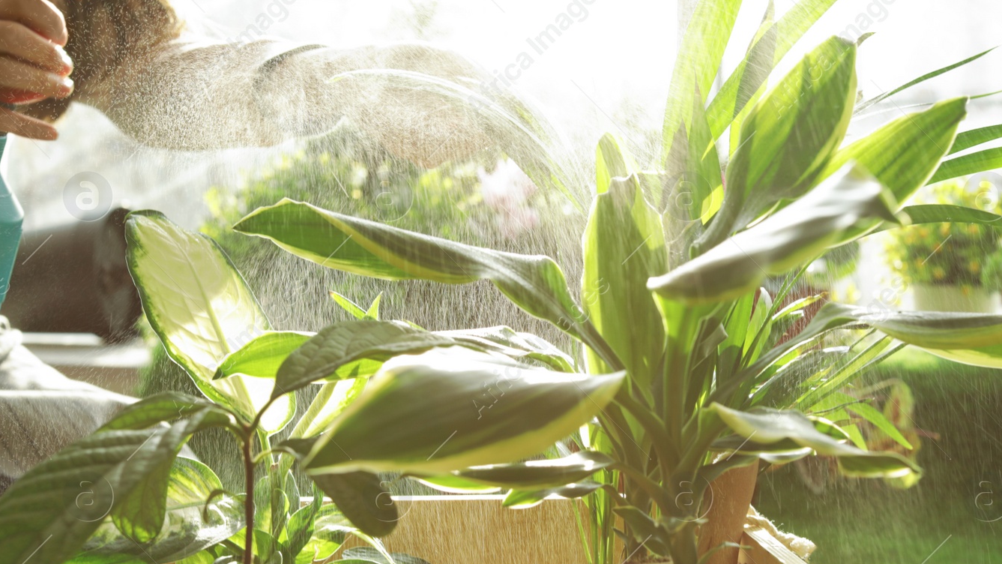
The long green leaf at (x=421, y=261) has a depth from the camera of fifty-four centimetres.
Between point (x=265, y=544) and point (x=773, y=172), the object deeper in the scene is point (x=265, y=544).
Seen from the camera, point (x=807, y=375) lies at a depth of sixty-one centimetres.
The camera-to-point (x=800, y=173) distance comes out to fifty-five centimetres.
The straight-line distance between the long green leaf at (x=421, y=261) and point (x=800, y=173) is twenty-one centimetres.
